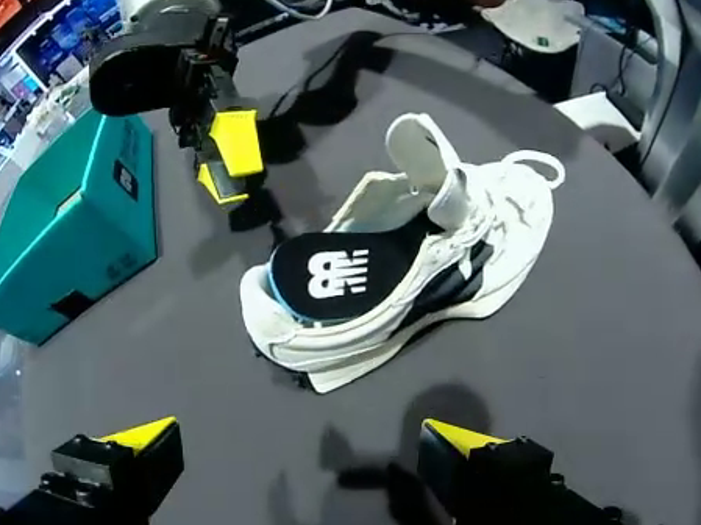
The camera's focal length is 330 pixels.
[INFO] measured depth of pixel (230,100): 0.19 m
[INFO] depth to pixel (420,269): 0.18 m
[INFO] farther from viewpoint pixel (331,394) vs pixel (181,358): pixel (181,358)
